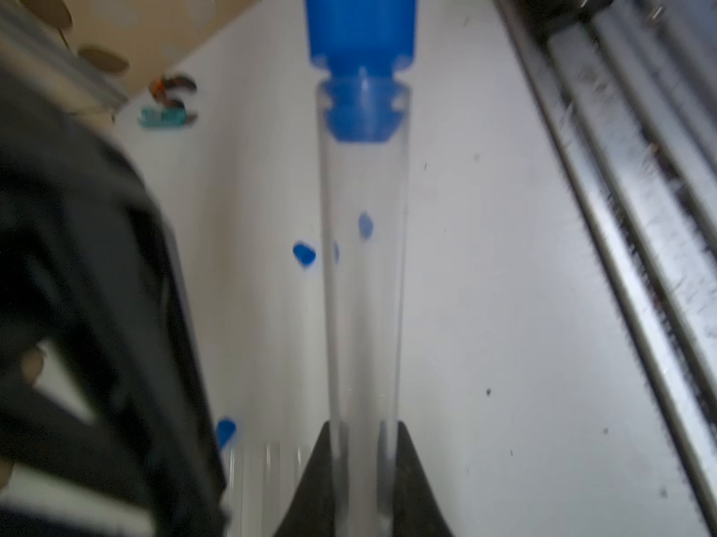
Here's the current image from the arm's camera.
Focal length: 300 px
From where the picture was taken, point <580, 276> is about 0.182m away.
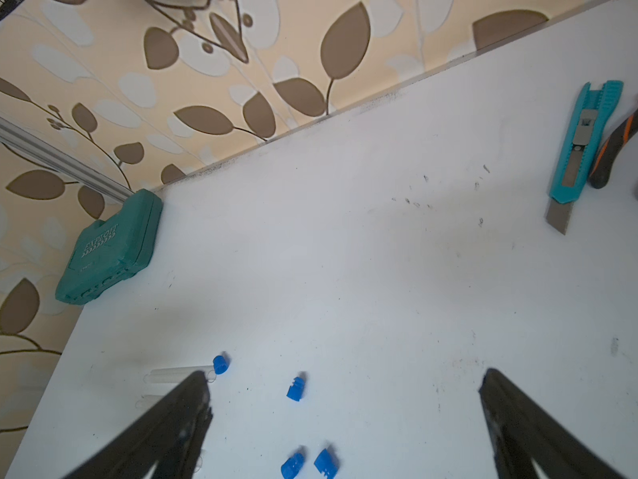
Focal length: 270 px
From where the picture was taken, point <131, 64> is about 0.500m away.
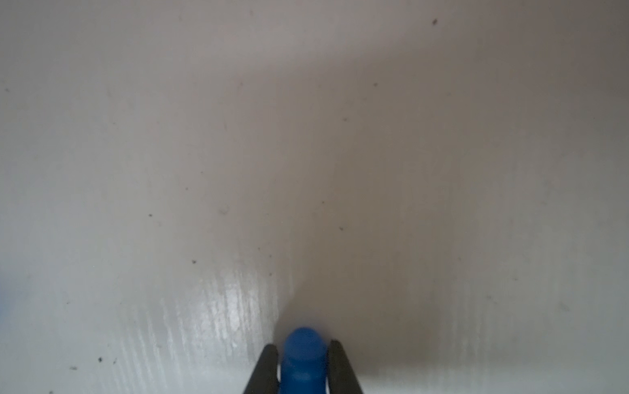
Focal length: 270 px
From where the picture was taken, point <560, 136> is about 0.084m away.
